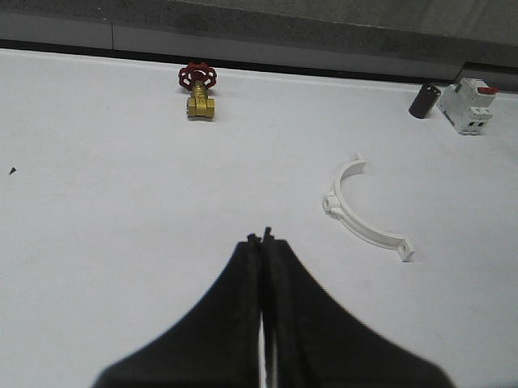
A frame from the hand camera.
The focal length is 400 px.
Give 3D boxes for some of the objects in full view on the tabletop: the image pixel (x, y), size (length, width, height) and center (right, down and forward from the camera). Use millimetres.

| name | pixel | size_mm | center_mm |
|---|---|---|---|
| white curved plastic part | [334, 203] | [140, 75, 16] | [111, 17, 456] |

